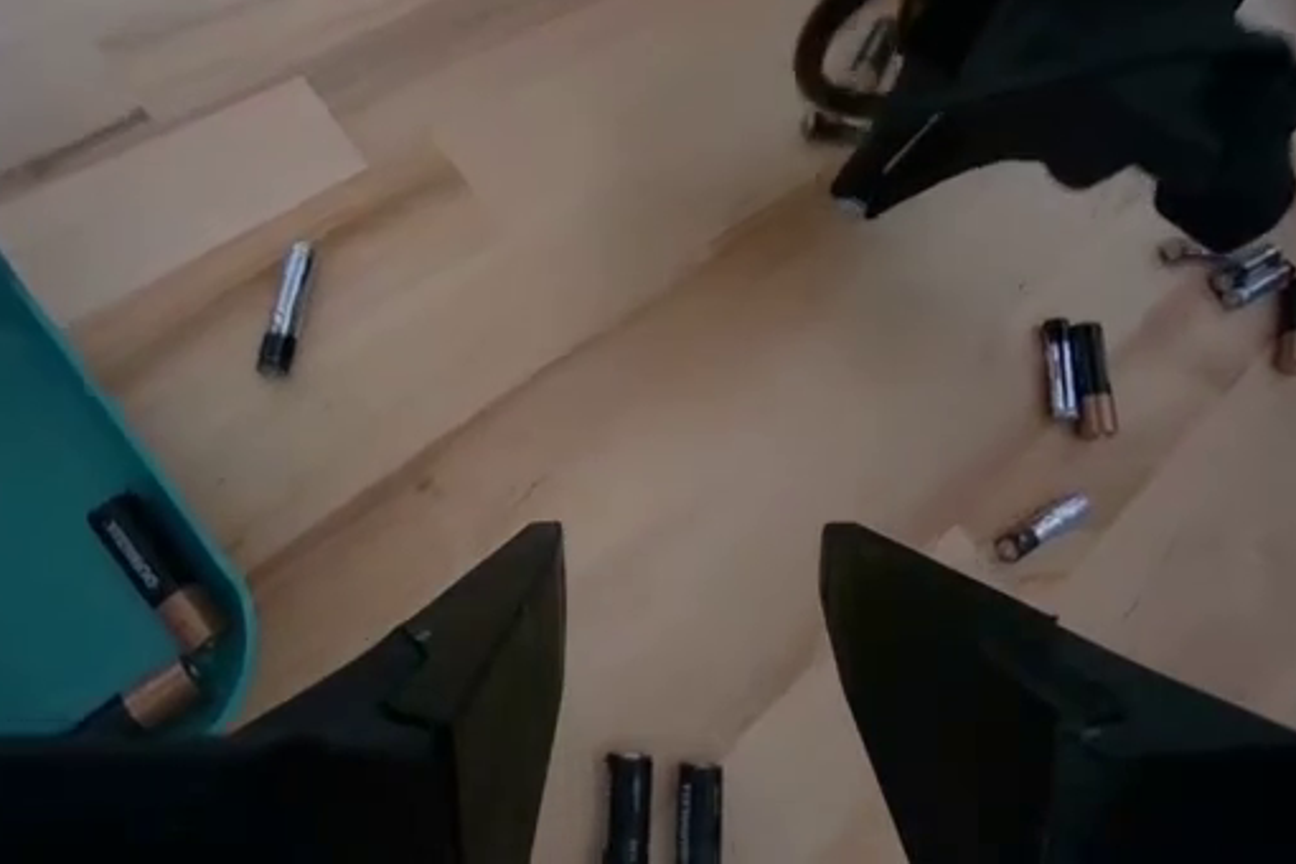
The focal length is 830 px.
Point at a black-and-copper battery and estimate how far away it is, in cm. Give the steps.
Location: (123, 522)
Opposite edges: (108, 501), (210, 644)
Span in the image = √((210 − 108)² + (644 − 501)²) = 176 px
Actual span ≈ 4.8 cm
Distance = focal length × actual span ÷ span in the image = 830 × 4.8 ÷ 176 = 22.6 cm
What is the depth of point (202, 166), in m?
0.270
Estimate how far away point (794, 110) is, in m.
0.342
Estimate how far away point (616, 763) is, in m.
0.252
